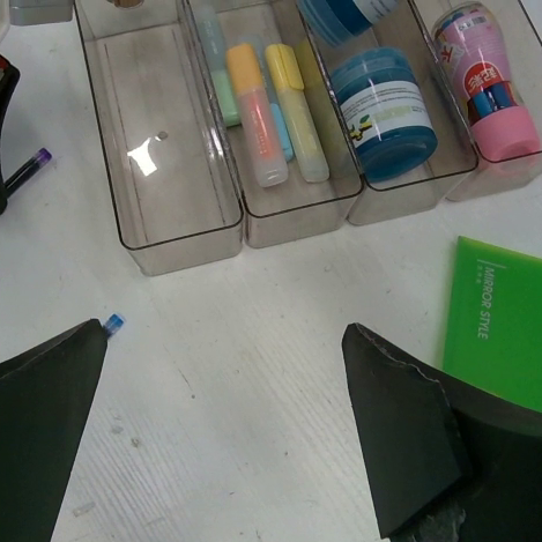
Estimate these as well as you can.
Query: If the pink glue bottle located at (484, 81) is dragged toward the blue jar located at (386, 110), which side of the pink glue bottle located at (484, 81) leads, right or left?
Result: left
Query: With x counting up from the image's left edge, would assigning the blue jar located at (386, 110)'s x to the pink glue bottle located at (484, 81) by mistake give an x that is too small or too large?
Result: too small
